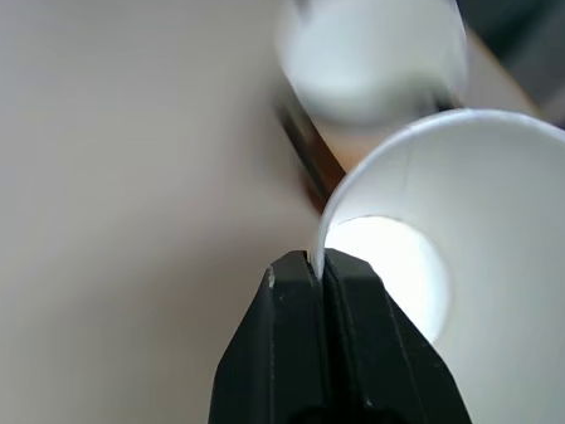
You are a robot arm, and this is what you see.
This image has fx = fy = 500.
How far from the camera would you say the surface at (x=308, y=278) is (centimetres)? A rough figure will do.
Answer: roughly 8 cm
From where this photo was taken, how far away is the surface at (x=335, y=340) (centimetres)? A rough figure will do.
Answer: roughly 7 cm
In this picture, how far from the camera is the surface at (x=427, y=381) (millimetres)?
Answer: roughly 63 mm
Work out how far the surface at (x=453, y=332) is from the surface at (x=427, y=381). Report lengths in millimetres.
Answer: roughly 97 mm
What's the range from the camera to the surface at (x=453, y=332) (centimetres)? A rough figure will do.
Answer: roughly 15 cm
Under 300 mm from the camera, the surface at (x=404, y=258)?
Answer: yes
